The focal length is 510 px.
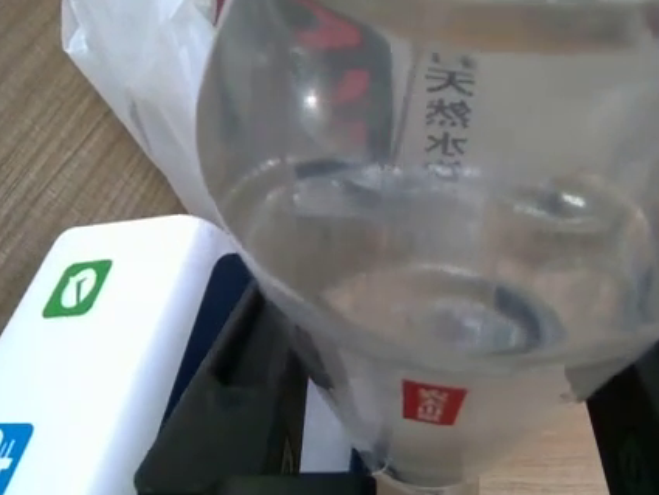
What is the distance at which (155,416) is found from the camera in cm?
12.1

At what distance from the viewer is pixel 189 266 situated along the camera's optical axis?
144 mm

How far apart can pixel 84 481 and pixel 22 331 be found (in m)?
0.05

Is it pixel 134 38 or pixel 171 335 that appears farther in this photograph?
pixel 134 38

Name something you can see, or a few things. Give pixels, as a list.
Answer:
- clear bottle (484, 180)

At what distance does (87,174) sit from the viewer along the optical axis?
0.19 m

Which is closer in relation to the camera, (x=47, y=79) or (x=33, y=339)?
(x=33, y=339)

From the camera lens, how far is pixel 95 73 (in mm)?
184

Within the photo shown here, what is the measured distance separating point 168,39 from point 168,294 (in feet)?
0.25

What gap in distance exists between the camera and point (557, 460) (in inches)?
15.15

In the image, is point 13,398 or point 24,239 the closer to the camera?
point 13,398

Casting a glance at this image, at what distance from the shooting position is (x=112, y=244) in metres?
0.15

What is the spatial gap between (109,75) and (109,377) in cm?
11.1

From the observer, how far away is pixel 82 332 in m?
0.13

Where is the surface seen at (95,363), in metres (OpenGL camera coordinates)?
(-0.055, -0.028, -0.126)

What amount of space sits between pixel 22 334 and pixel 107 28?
10.2cm

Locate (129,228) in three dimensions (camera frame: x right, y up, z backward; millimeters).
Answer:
(-57, 5, -153)

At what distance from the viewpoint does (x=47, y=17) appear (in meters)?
0.19
